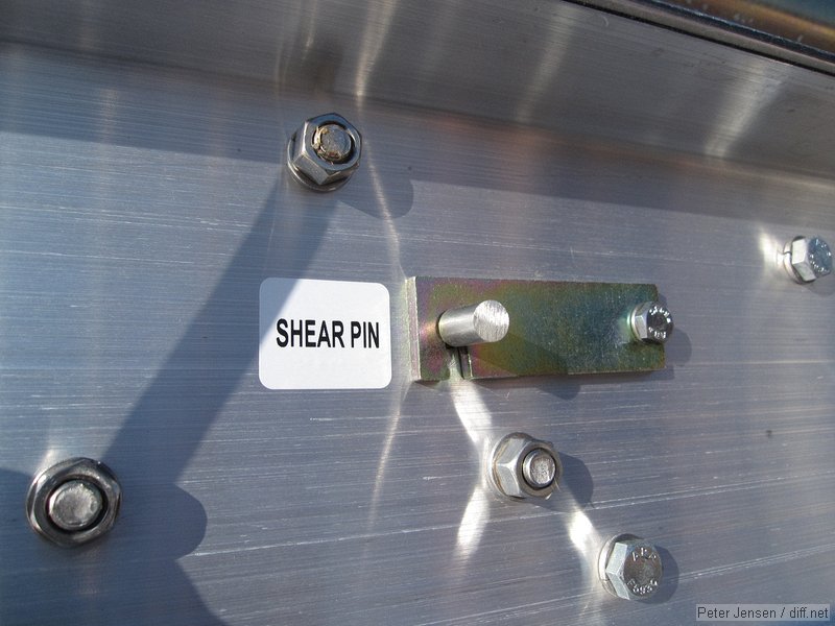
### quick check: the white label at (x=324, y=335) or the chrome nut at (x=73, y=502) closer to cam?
The chrome nut is the nearer one.

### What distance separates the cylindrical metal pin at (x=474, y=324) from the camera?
Close to 27.4 centimetres.

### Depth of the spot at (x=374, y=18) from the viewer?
Its depth is about 26.9 centimetres.

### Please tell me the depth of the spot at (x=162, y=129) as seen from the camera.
27.4 centimetres.

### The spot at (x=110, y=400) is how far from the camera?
Depth: 25.4 centimetres.

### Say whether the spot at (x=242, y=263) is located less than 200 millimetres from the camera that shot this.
no

